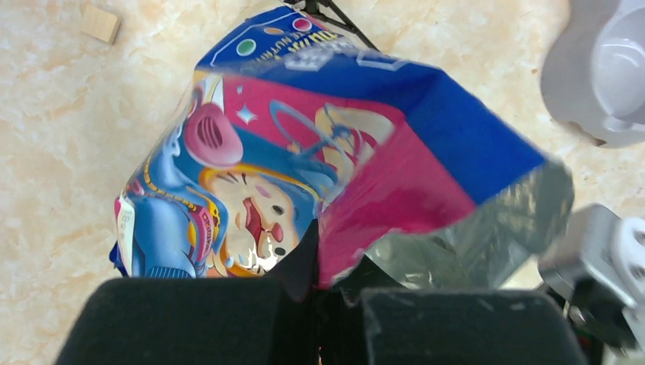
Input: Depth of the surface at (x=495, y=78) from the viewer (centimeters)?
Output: 38.6
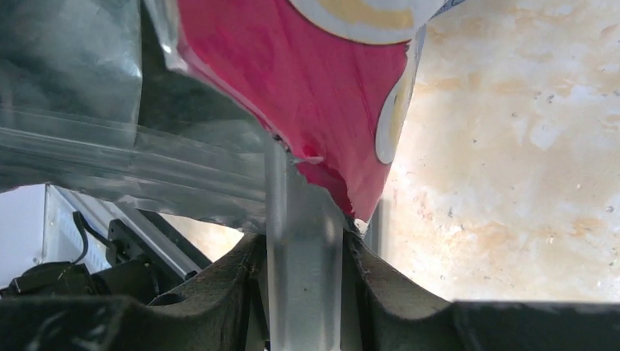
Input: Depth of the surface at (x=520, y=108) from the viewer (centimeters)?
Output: 20.5
